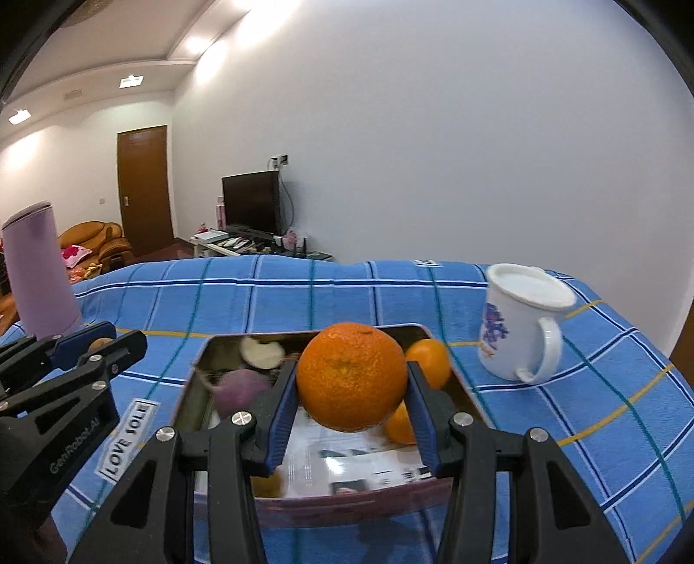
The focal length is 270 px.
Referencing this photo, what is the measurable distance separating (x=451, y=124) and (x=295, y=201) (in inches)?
44.64

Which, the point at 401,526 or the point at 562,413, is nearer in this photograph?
the point at 401,526

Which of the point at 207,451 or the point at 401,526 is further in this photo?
the point at 401,526

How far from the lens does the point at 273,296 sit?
319 mm

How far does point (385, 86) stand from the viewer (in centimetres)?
103.4

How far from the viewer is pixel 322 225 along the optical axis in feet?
5.32

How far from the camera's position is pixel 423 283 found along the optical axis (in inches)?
12.75

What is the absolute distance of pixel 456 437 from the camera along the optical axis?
70mm

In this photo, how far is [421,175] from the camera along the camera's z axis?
3.702 ft

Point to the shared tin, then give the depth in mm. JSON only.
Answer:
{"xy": [304, 505], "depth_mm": 98}

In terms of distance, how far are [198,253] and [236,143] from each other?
1.11 metres

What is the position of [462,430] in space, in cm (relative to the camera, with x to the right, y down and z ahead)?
(3.4, 4.0, 6.9)

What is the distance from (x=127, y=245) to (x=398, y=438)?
3.58m

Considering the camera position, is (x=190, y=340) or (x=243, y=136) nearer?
(x=190, y=340)

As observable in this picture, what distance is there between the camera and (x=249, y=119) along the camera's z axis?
5.662 feet

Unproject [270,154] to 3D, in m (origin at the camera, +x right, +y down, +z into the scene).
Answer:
(-0.586, -1.068, 1.704)

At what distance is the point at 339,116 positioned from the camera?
4.153 feet

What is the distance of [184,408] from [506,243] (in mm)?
1194
